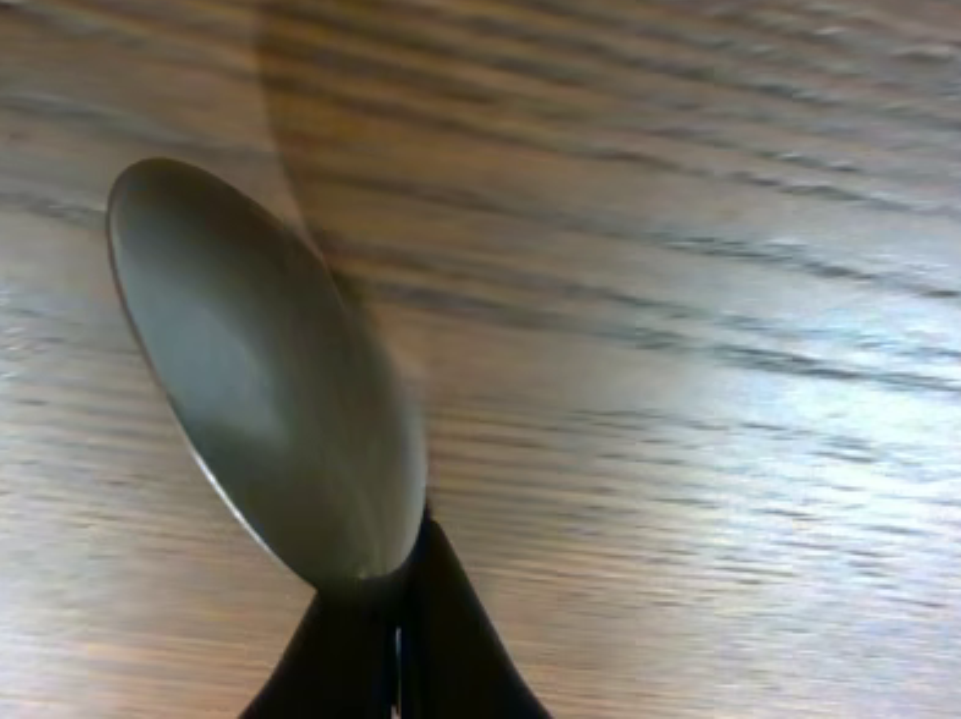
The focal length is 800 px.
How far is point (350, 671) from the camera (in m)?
0.061
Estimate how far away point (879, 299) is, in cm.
7.8
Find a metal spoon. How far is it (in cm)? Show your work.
Position in the image: (299, 424)
Endpoints: (156, 159), (383, 575)
Span in pixels = sqrt((383 - 156)**2 + (575 - 159)**2) = 474 px
True span ~ 4.6 cm
Distance = focal length * true span / span in pixels = 800 * 4.6 / 474 = 7.8 cm
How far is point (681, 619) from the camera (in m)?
0.104
